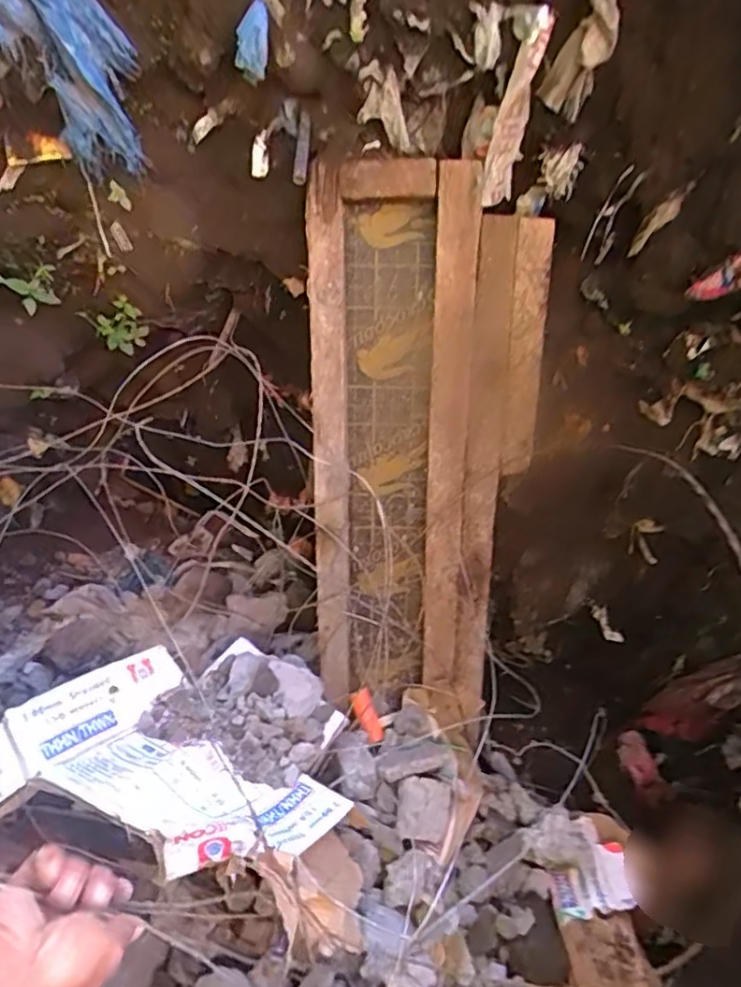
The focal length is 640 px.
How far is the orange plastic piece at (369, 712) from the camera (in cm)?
98.1
